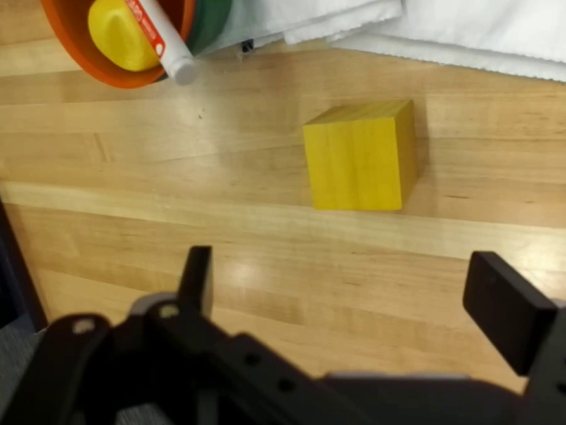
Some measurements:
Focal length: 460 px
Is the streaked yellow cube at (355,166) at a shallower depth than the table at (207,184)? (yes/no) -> Yes
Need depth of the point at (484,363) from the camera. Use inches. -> 13.0 inches
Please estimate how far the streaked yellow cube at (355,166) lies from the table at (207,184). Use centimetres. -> 14.7 centimetres
